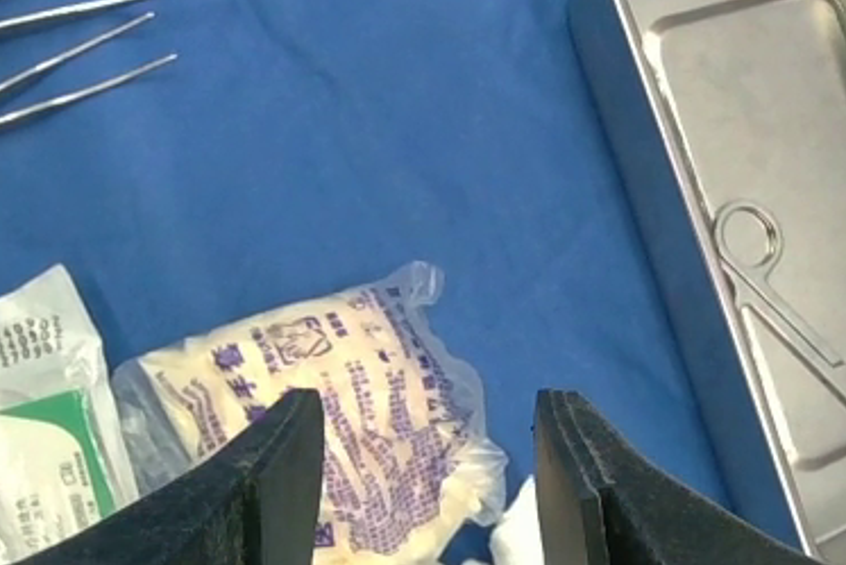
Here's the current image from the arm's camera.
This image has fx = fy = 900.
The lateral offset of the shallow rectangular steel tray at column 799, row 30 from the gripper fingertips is 0.137 meters to the right.
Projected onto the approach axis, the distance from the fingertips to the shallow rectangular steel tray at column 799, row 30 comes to 0.214 meters.
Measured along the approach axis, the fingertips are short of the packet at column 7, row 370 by 0.058 meters.
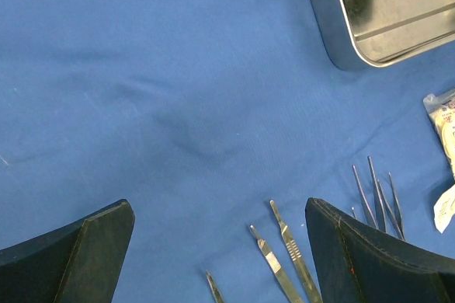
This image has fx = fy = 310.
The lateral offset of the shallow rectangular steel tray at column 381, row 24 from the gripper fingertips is 0.161 meters to the right.
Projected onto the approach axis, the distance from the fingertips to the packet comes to 0.162 meters.
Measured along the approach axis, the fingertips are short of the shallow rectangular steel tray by 0.228 meters.
